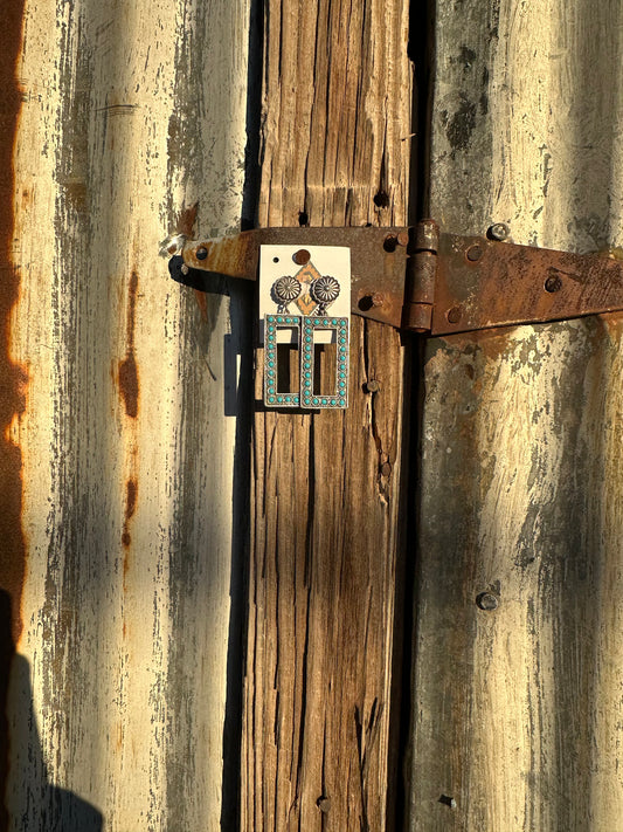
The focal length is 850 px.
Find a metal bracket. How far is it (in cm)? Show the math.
Pixel: (364, 261)
Endpoints: (186, 242), (406, 270)
Size in pixels = √((406 - 186)² + (270 - 242)²) = 222 px
Actual size ≈ 12.8 cm
Depth = focal length × actual size / size in pixels = 850 × 12.8 / 222 = 49.0 cm
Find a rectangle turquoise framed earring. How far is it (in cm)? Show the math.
Pixel: (271, 361)
Endpoints: (277, 315), (277, 406)
Size in pixels = 406 - 315 = 91 px
Actual size ≈ 5.2 cm
Depth = focal length × actual size / size in pixels = 850 × 5.2 / 91 = 48.6 cm
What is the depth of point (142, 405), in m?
0.517
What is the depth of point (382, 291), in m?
0.492
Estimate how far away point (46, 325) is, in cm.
51.9
